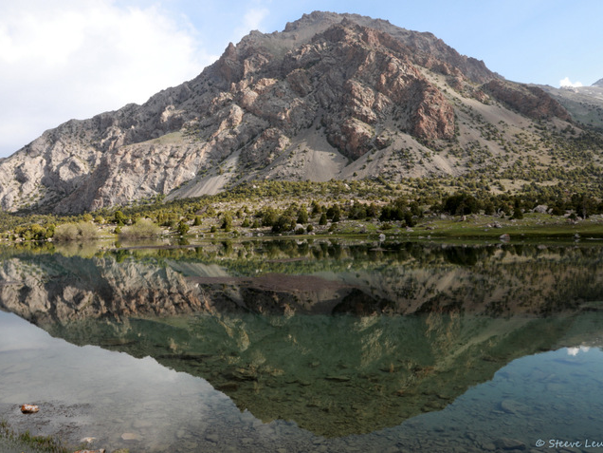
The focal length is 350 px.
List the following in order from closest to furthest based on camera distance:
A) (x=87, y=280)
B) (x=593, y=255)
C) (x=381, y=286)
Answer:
(x=381, y=286)
(x=87, y=280)
(x=593, y=255)

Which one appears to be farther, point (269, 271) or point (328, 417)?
point (269, 271)

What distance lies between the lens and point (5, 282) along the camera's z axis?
37.3m

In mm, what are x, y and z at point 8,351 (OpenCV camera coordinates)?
(-14666, 6273, 17090)

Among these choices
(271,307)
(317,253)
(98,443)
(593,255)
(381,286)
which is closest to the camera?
(98,443)

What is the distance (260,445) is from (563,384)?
1036cm

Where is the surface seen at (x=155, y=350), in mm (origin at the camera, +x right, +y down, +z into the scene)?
(-6948, 5938, 16526)

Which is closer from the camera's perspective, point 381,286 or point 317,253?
point 381,286

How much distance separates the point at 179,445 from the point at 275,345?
7.99 m

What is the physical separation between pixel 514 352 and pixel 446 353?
2.86 m

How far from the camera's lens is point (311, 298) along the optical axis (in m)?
26.1

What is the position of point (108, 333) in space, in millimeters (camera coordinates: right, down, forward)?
(-10776, 6000, 19264)

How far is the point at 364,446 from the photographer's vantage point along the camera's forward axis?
8.99 meters

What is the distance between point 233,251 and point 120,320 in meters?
43.8

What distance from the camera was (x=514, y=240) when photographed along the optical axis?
2756 inches

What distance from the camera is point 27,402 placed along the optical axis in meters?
11.9

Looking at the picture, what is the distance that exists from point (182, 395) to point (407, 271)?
94.7 feet

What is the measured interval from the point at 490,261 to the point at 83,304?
137 feet

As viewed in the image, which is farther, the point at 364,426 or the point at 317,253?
the point at 317,253

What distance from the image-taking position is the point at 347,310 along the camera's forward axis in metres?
22.7

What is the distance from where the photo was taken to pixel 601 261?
38.8 metres

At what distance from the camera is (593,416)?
1007 centimetres

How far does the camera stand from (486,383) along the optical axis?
494 inches
